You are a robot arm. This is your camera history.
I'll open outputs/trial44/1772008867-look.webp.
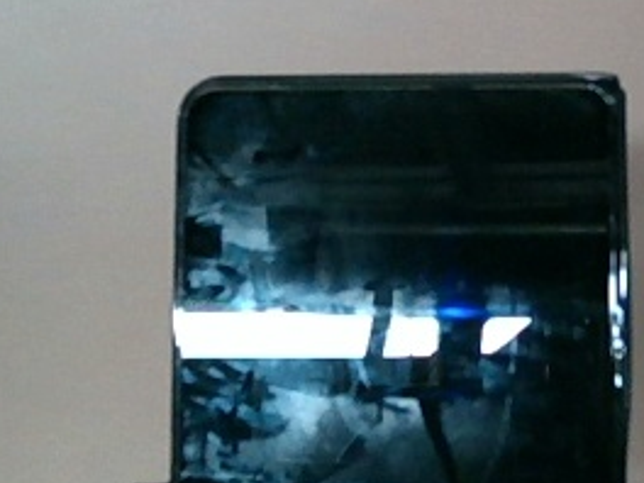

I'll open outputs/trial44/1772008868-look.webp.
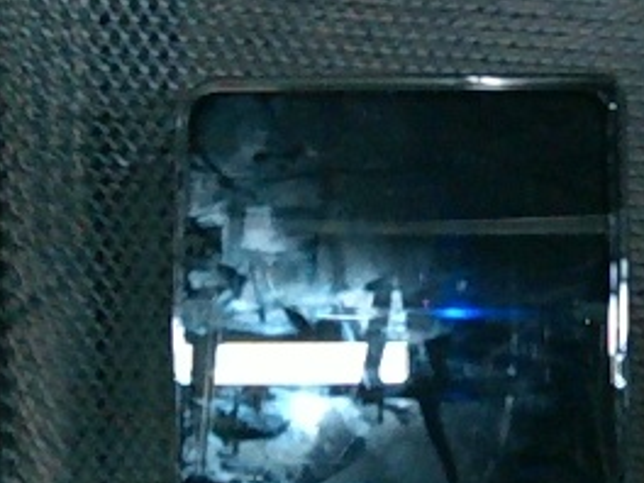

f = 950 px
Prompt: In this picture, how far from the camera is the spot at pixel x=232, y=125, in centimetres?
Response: Estimated at 15.2 cm.

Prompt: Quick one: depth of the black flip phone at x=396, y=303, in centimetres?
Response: That's 15.3 cm.

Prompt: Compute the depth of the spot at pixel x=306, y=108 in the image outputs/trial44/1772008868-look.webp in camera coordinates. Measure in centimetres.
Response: Roughly 15.1 cm.

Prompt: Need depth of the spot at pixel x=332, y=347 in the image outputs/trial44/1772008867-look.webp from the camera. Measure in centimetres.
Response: Maybe 15.4 cm.

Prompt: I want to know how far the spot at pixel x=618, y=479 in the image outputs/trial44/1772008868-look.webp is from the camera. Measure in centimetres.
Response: Around 14.9 cm.

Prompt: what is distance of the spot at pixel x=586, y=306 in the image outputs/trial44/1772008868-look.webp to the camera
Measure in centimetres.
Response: 14.8 cm, roughly.

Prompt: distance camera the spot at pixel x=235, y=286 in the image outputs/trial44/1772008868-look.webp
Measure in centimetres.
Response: Maybe 15.7 cm.

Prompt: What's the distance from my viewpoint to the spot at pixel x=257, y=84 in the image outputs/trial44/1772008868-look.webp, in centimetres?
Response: Roughly 15.2 cm.

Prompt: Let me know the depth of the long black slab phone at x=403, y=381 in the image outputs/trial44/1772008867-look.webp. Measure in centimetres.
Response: The depth is 15.3 cm.

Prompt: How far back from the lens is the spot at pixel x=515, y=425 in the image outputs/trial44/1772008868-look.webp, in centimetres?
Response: It's roughly 15.1 cm from the lens.

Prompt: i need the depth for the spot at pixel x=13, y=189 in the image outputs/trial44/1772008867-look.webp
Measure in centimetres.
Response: 40.1 cm.

